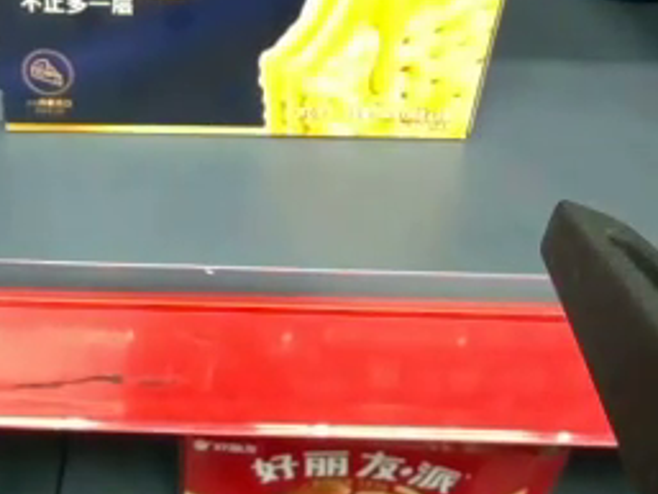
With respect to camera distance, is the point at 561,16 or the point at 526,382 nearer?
the point at 526,382

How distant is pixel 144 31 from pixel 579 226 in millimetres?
204

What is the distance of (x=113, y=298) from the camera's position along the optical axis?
24.3cm

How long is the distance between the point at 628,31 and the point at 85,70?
0.25 m

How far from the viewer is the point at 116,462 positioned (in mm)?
669

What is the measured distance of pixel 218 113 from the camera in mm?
311

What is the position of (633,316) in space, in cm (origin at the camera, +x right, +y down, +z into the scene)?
(3.6, 0.8, 11.0)

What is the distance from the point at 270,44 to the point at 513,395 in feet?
0.47

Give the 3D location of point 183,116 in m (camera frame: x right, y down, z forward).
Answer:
(-0.055, -0.049, 0.309)

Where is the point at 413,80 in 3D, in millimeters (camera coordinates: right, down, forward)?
(29, -61, 316)

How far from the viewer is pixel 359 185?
11.76 inches

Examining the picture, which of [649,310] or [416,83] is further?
[416,83]

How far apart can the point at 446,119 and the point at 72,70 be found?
0.14 meters

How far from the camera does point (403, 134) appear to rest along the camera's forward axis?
326mm

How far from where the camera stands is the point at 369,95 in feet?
1.04

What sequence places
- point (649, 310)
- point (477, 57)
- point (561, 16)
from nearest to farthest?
point (649, 310) < point (477, 57) < point (561, 16)

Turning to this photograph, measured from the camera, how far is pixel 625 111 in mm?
356

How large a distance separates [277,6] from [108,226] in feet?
0.32

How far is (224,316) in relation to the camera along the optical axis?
24.7 centimetres

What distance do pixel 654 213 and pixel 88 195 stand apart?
187 millimetres

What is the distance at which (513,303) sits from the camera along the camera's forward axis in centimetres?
26.4

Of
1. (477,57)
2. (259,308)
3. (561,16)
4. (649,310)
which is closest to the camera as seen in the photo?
(649,310)
